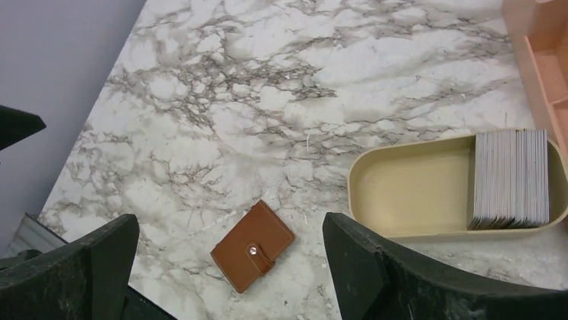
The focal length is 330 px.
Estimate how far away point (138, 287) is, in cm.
52.3
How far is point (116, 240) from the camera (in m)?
0.12
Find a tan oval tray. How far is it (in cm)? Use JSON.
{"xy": [409, 187], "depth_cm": 37.9}
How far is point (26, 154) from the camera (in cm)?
70.9
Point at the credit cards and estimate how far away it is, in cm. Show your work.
Location: (511, 179)
Opposite edges: (509, 129), (509, 227)
Span in the image = 227 - 129 = 98 px
Real span: about 9.0 cm
Distance from the camera = focal length * real span / span in the image = 330 * 9.0 / 98 = 30.3 cm
